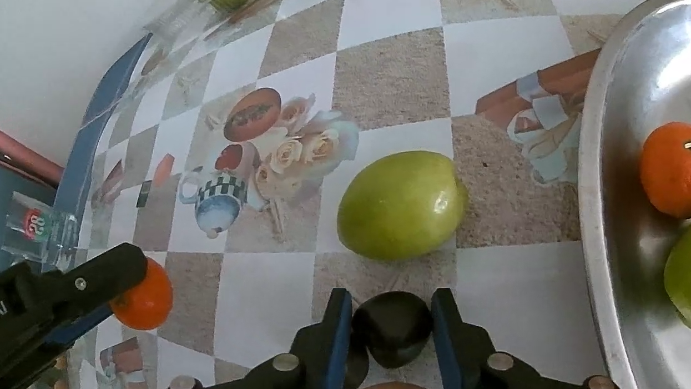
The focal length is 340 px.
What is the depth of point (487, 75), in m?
0.148
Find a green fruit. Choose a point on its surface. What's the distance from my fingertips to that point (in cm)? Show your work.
Where the fingertips would meet: pixel (390, 305), depth: about 12.9 cm
Green fruit: pixel (403, 206), depth: about 11.1 cm
Forward = object depth - fingertip depth = 11.1 - 12.9 = -1.8 cm
Right of the fingertips: about 0.4 cm
Down from the fingertips: about -3.8 cm
Straight-line distance = sqrt(forward^2 + right^2 + down^2) = sqrt((-1.8)^2 + 0.4^2 + (-3.8)^2) = 4.2 cm
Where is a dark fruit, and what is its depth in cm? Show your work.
Pixel: (393, 324)
Opposite edges: (367, 347), (424, 303)
Apparent span = sqrt((424 - 367)^2 + (347 - 303)^2) = 72 px
Real span: about 2.6 cm
Distance = focal length * real span / apparent span = 340 * 2.6 / 72 = 12.3 cm
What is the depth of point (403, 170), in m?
0.114
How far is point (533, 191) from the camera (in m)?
0.127
